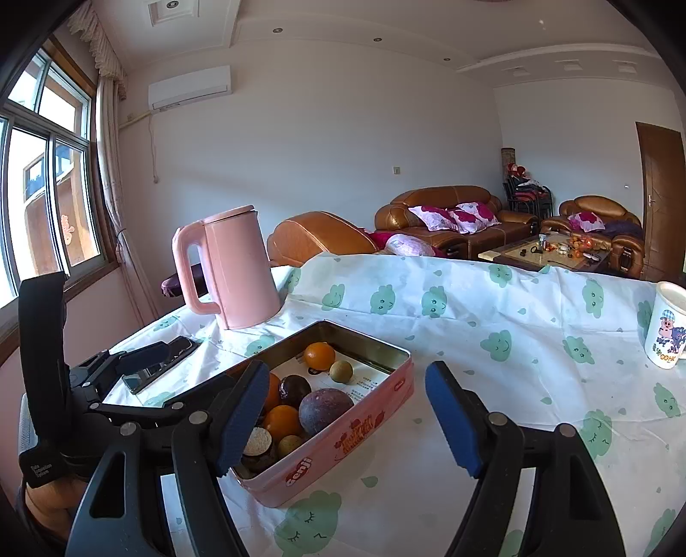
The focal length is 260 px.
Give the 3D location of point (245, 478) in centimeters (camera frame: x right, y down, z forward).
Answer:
(-9.0, 16.2, 17.9)

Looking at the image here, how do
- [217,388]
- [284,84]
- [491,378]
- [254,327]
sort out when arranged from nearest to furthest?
[217,388], [491,378], [254,327], [284,84]

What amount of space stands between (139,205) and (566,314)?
2757mm

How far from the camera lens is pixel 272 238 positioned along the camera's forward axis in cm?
186.9

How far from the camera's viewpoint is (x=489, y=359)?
0.938 feet

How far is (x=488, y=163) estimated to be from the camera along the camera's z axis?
3.421 meters

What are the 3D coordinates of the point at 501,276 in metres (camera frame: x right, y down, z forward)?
(0.254, -0.031, 0.377)

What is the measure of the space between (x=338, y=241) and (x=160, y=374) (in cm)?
113.5

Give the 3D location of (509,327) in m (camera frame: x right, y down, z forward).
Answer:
(0.236, 0.047, 0.327)

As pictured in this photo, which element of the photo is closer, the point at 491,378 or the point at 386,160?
the point at 491,378

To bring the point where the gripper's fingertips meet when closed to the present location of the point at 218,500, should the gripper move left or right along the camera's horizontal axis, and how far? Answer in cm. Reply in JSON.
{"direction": "left", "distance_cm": 3.2}

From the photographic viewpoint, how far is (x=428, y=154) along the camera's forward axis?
292.4 cm

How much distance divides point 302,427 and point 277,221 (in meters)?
2.416

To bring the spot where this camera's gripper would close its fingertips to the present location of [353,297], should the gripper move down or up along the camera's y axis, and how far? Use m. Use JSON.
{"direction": "up", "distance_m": 0.032}

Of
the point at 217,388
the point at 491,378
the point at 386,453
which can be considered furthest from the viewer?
the point at 491,378

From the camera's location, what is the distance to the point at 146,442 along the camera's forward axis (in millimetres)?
60

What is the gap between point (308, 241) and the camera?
4.718 ft

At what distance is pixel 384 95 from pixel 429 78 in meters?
0.961

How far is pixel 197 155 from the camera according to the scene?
186.3cm

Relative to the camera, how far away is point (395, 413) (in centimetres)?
24.4

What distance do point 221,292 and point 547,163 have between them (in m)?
4.707

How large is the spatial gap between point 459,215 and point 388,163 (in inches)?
39.41

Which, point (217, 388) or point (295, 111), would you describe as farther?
point (295, 111)

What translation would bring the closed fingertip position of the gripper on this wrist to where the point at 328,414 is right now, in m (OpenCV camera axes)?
(-0.016, 0.063, 0.075)

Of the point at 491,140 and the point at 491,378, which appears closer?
the point at 491,378

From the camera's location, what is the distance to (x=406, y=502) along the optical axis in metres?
0.152

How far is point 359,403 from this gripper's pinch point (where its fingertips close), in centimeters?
9.3
